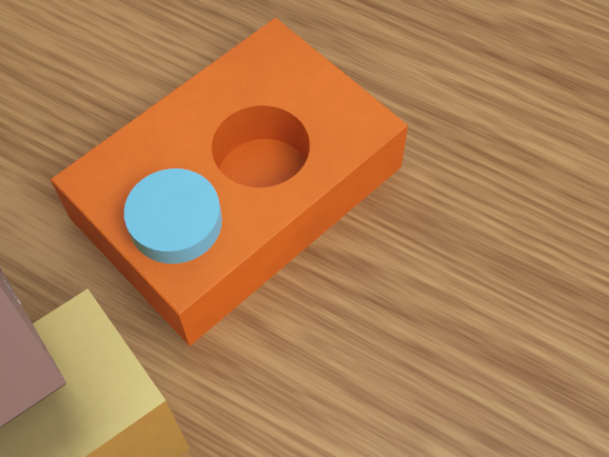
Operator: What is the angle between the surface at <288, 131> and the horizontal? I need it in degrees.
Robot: 90
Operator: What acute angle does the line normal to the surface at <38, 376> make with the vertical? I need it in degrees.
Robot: 50
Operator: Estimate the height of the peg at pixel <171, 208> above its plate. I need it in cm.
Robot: 1.0
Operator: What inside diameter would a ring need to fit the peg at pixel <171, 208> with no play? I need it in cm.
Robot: 3.5
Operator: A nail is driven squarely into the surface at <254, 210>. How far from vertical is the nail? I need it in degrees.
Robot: 0
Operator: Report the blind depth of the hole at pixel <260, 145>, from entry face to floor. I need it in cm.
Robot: 2.3
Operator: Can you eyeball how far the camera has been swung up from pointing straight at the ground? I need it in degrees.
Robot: 28
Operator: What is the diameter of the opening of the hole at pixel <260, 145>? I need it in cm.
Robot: 3.8
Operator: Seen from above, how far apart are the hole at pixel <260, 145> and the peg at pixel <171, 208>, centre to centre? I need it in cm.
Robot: 4.6
